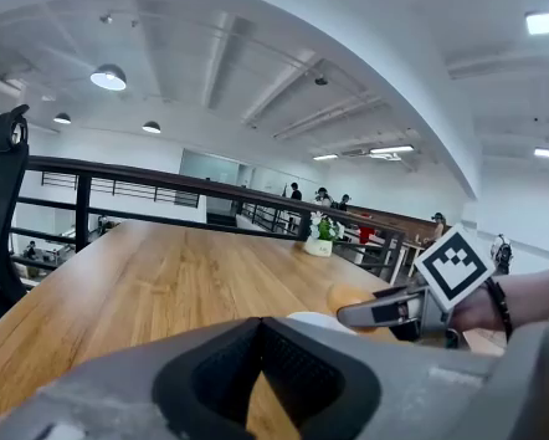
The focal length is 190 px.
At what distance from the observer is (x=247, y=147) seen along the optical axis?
543.3 centimetres

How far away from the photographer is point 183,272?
0.391 metres

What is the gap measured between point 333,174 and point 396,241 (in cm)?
431.5

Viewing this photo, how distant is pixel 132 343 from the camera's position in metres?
0.170

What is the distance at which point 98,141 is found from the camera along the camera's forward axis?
356.5cm

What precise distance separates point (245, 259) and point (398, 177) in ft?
17.681

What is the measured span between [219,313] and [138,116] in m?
5.947

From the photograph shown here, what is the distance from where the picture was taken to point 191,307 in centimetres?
28.6

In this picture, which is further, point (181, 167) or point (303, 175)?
point (303, 175)

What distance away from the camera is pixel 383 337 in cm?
32.0

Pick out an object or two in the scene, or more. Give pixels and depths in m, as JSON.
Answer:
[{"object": "roll", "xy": [353, 297], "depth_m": 0.260}]

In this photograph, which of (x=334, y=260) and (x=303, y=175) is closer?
(x=334, y=260)

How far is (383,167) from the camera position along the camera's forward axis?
190.24 inches

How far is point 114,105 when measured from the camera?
3528mm

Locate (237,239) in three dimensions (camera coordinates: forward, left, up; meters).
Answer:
(0.800, 0.159, -0.085)

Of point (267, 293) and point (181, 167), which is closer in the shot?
point (267, 293)

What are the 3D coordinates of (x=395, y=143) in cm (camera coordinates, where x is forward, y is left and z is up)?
(397.7, -292.9, 181.0)

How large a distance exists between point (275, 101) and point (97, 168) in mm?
4306
